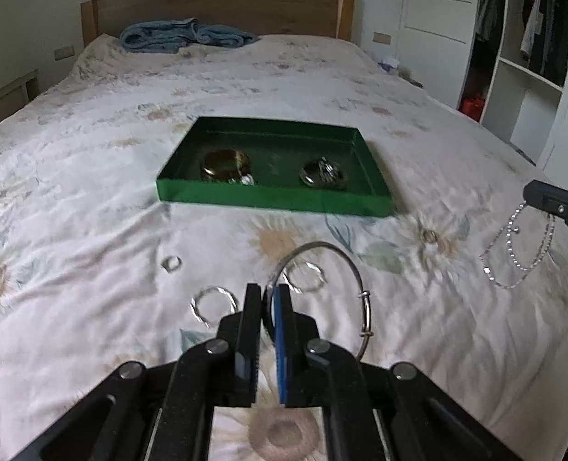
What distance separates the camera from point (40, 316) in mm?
193

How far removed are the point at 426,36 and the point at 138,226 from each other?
2.185 m

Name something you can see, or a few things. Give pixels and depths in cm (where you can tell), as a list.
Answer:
- green tray (272,195): 32.9 cm
- chain (519,257)
- thin silver bangle (344,266)
- small ring (171,264)
- blue towel (184,35): 113.8 cm

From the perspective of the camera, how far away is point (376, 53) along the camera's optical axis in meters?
1.823

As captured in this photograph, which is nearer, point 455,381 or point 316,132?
point 455,381

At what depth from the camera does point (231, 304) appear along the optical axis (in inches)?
9.60

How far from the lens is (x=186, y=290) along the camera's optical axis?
248 mm

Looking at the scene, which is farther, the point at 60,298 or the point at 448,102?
the point at 448,102

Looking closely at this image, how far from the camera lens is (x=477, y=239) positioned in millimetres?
330

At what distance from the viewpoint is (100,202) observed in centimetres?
31.9

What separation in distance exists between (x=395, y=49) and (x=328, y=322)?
237.8 cm

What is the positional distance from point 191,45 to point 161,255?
1388 millimetres

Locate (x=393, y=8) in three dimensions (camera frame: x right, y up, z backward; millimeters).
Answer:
(885, 1700, -1548)

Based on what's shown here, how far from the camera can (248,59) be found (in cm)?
113.9

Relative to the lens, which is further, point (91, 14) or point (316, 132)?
point (91, 14)

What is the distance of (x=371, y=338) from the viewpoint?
230 mm

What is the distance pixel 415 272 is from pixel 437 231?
93mm

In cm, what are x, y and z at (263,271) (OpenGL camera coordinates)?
(-1.9, -4.0, -27.3)
